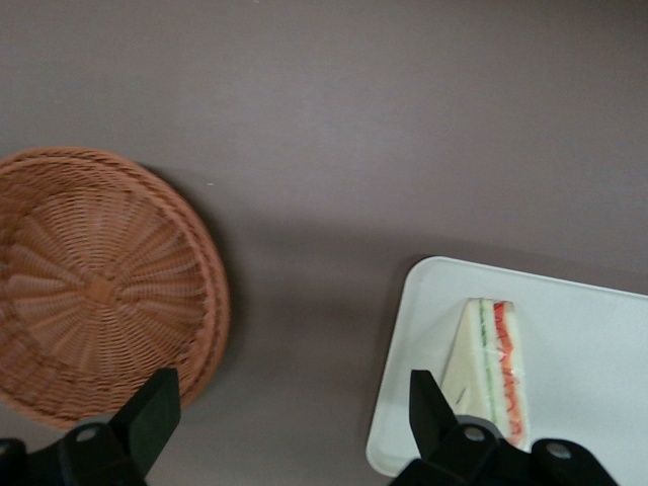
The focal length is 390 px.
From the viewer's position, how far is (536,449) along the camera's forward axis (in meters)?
0.096

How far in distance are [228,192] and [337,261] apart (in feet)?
0.445

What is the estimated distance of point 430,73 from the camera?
0.384 metres

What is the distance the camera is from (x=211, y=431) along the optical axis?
0.462m

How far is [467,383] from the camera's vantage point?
1.258ft

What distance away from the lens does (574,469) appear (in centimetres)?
8.9

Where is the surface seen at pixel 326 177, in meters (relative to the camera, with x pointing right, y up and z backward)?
(0.000, 0.073, -0.405)

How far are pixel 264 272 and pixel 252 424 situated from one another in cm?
18.5

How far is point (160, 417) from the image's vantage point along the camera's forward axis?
0.132 meters

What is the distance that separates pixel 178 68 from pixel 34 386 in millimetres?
368

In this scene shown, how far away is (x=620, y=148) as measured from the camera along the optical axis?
0.392 metres

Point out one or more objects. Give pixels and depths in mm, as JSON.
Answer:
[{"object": "tray", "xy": [578, 344], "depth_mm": 430}, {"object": "basket", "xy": [96, 288], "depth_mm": 418}, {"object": "sandwich", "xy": [491, 365], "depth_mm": 375}]

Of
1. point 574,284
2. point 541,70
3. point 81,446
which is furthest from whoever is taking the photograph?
point 574,284

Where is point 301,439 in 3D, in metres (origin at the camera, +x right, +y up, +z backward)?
(-0.030, -0.226, -0.461)

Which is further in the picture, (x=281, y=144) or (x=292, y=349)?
(x=292, y=349)

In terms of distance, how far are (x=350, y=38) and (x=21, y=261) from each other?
41.3cm

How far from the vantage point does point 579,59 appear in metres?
0.378
